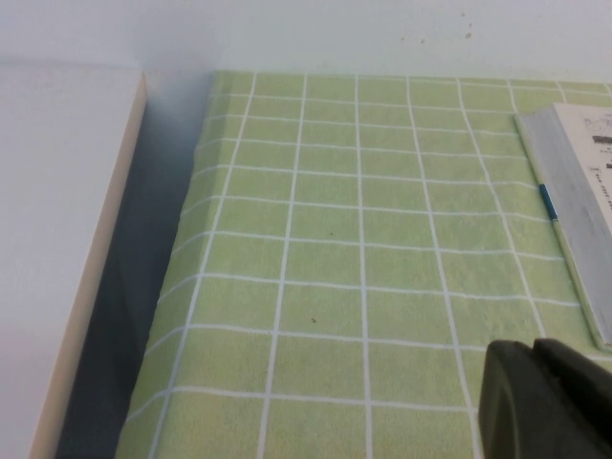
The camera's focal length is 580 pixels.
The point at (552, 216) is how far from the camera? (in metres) 0.41 m
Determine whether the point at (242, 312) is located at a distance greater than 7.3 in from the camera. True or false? true
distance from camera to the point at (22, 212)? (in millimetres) 397 mm
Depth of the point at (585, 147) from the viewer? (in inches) 18 in
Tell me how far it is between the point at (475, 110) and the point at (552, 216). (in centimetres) 17 cm
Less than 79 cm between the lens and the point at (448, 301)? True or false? true
